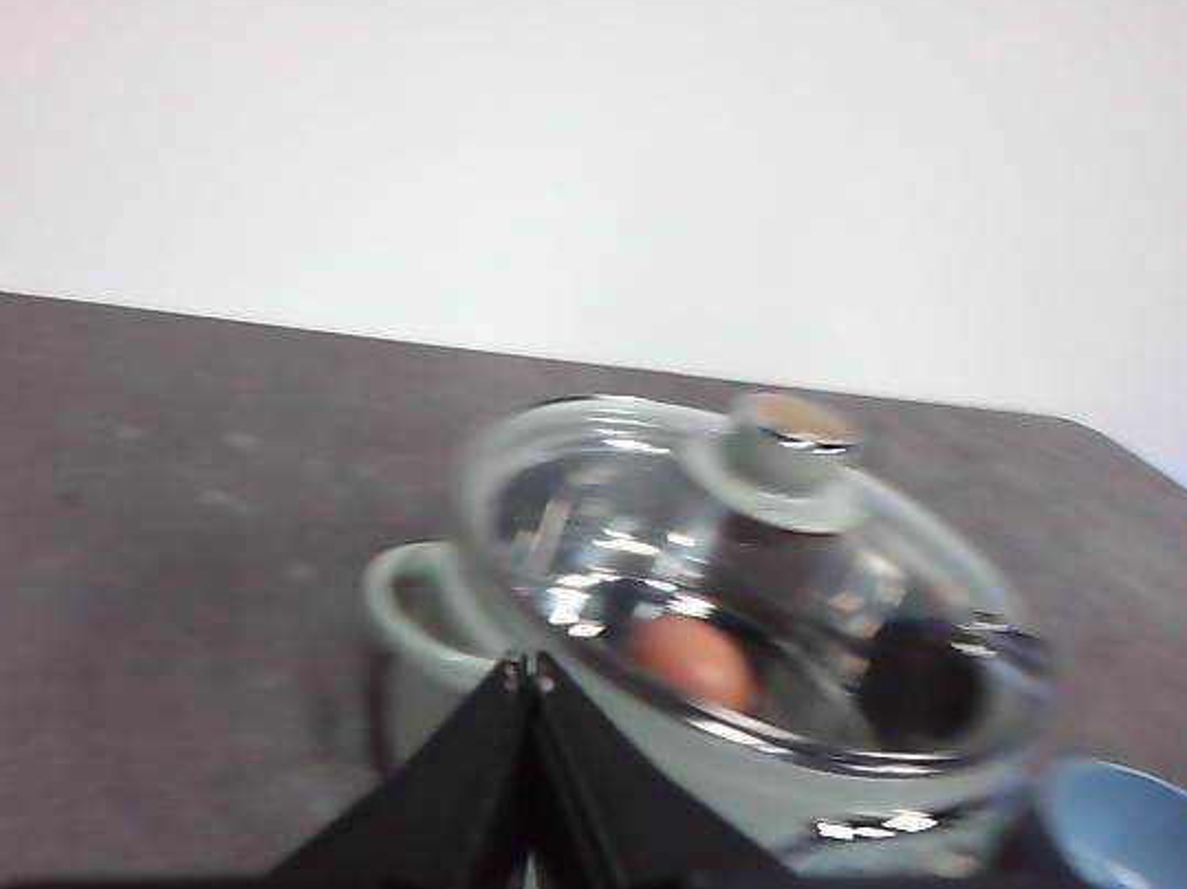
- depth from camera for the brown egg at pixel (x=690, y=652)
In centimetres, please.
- 41.0 centimetres
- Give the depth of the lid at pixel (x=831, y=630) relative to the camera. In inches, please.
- 18.3 inches
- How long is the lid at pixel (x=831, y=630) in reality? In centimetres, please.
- 23.1 centimetres
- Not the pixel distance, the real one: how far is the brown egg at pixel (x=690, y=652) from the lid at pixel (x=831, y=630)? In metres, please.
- 0.092 metres
